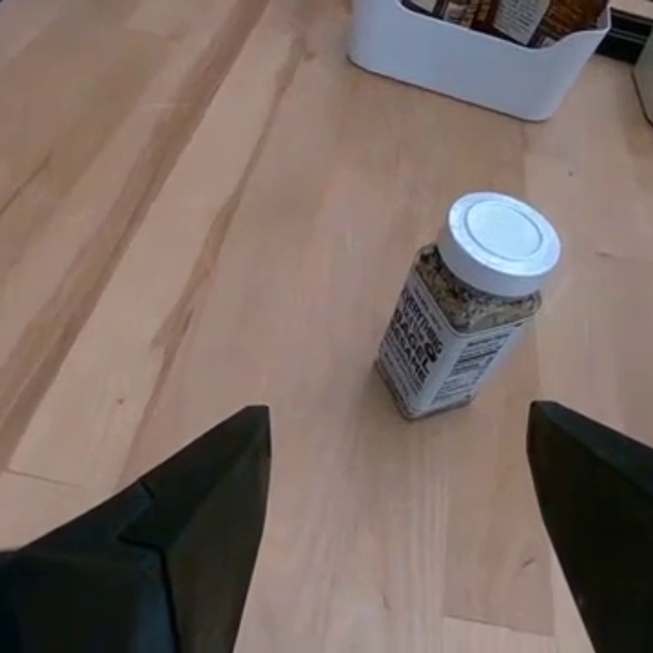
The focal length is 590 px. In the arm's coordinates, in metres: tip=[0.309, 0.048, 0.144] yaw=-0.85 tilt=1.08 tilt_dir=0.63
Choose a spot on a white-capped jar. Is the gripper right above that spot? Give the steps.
White-capped jar: pixel (468, 302)
Going straight down, the gripper lands at: (305, 633)
Offset right in the picture: about 0.050 m
Offset up in the picture: about 0.097 m
Picture right, in the arm's axes = (cos(yaw), sin(yaw)) = (cos(-0.85), sin(-0.85)) = (0.660, -0.751)
Picture up, in the arm's axes = (-sin(yaw), cos(yaw)) = (0.751, 0.660)
Move = offset right * picture right + offset up * picture up = 0.050 * (0.660, -0.751) + 0.097 * (0.751, 0.660) = (0.106, 0.026) m
Target = tip + move = (0.309, 0.048) + (0.106, 0.026) = (0.415, 0.074) m
Length of the move = sqrt(0.106^2 + 0.026^2) = 0.109 m
Lined up (within 0.02 m)? 0.109 >= 0.02, so no
